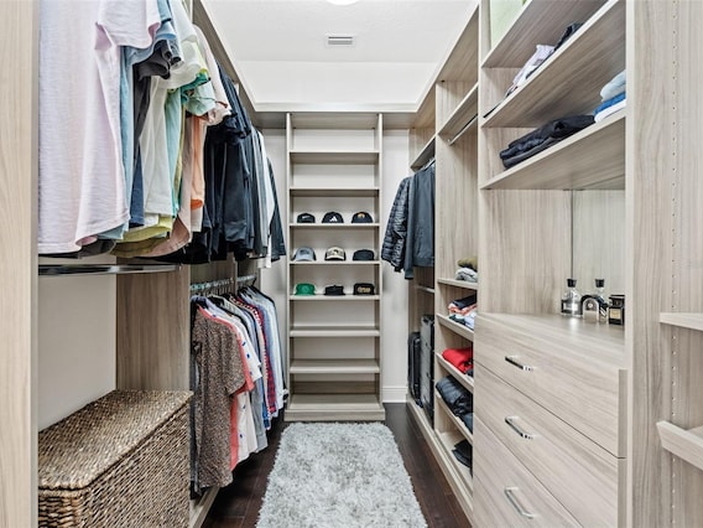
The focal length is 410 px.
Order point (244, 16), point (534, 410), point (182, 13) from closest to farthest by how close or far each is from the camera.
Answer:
1. point (182, 13)
2. point (534, 410)
3. point (244, 16)

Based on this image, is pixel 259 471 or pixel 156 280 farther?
pixel 259 471

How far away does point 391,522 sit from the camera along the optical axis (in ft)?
5.76

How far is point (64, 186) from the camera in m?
0.82

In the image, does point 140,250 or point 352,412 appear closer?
point 140,250

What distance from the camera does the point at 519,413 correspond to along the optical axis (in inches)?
51.3

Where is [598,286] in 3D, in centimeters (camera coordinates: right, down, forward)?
(92, 9, 159)

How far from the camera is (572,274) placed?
1.73 meters

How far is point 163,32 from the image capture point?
0.83 metres

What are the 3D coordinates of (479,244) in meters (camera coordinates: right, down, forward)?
(0.54, -0.08, 1.77)

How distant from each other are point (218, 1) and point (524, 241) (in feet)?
8.07

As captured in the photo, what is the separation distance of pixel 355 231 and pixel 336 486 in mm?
1936

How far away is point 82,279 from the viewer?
1398mm

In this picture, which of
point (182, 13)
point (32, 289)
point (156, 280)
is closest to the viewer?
point (32, 289)

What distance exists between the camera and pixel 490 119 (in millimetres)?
1679

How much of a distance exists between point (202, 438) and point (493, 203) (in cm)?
156

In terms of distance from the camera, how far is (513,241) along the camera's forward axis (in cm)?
173

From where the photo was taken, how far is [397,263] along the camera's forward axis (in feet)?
9.15

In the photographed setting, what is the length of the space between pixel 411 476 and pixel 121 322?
1.59 metres

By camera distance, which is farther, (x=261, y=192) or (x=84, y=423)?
(x=261, y=192)

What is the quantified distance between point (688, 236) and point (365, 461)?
190 centimetres

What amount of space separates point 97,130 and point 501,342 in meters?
1.33

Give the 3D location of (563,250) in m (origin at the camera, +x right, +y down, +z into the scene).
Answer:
(0.86, -0.05, 1.73)
